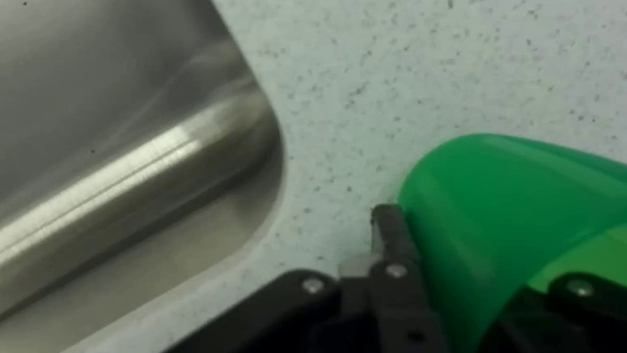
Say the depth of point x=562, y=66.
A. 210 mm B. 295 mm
A.
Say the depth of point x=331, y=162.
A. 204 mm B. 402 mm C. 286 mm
A.
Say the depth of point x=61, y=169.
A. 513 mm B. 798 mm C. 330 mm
C.
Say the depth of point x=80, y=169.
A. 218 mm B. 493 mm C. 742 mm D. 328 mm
D.
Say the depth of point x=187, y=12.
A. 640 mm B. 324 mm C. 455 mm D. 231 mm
B.
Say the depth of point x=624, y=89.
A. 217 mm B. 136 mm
A.
